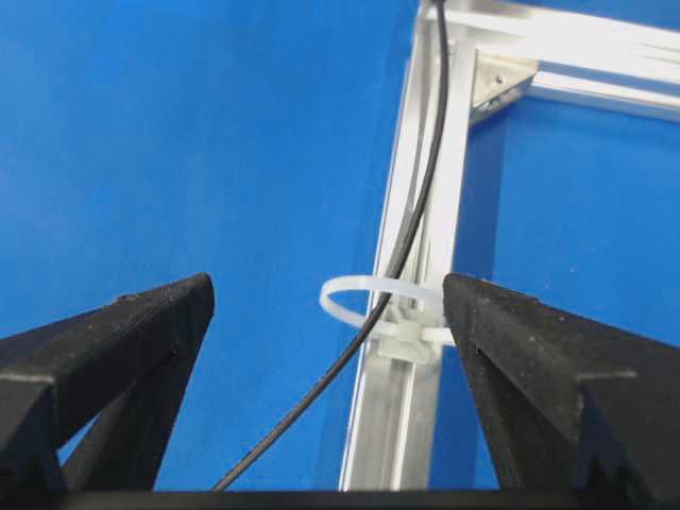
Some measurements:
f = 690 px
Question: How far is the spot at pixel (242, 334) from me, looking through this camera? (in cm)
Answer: ~28.6 cm

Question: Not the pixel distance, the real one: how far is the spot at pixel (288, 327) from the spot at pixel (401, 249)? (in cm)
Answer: ~5.8 cm

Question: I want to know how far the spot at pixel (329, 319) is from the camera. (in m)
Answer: ~0.291 m

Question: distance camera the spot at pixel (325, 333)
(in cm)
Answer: ~28.8 cm

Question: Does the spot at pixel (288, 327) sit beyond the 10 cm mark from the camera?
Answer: yes

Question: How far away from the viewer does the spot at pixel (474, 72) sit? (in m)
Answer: ~0.310 m

